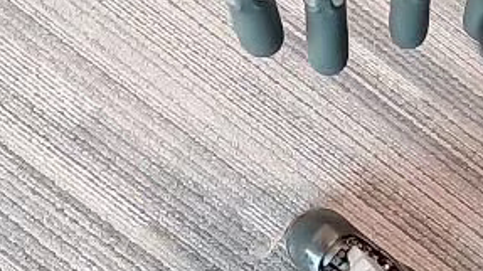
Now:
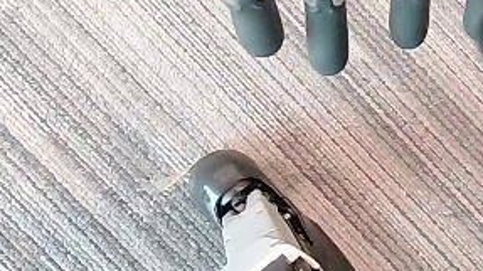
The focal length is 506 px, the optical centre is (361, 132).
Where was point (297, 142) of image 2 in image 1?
[375, 190]
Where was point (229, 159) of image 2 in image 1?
[322, 219]
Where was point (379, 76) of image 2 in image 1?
[441, 112]
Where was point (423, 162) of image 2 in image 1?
out of view
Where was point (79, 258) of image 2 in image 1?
out of view
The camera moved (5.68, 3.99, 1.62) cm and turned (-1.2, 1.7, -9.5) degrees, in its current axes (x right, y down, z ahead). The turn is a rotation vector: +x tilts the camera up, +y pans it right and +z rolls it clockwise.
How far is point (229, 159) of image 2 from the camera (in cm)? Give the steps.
In image 1: (322, 219)
Lens distortion: small
Without the rotation = (322, 219) rotated by (1.2, -1.7, 9.5) degrees = (294, 200)
Shift in x = 294 − 229 = 65 px
Pixels from centre = 294 − 361 = -67 px
Depth = (focal length × move right − pixels from centre × move ahead) ÷ shift = (506 × 5.68 − (-67) × 1.62) ÷ 65 = (2874.08 − (-108.54)) ÷ 65 = 2982.62 ÷ 65 = 45.9 cm
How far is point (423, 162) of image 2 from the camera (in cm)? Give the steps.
In image 1: out of view, so can't triangulate
Depth by eye ≈ 50.8 cm
